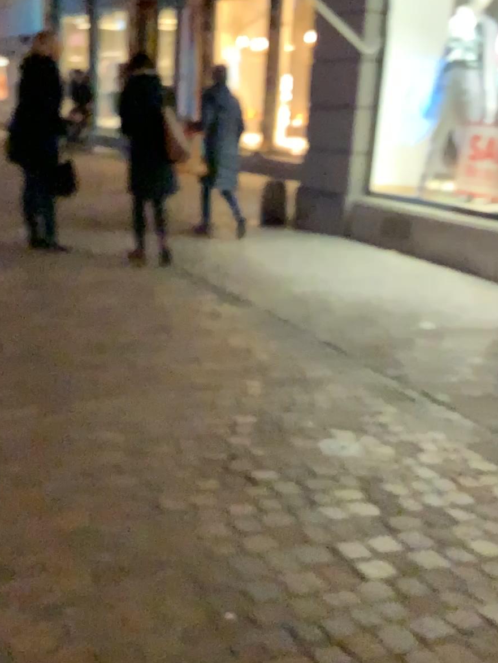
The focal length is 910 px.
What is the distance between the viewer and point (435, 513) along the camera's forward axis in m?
2.96

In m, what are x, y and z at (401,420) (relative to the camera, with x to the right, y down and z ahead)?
(0.65, 0.38, 3.87)

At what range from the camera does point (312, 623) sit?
7.34 feet

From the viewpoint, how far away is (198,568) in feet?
8.08

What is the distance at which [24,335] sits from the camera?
463 centimetres

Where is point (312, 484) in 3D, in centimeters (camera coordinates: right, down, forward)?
(22, 52, 310)

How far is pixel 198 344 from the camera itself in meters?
4.74

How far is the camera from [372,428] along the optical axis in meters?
3.73

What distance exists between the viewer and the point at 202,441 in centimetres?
340

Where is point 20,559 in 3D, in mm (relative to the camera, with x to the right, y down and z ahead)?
(-623, 622, 2457)

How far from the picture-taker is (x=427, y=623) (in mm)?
2279

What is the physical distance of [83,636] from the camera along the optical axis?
2119 millimetres
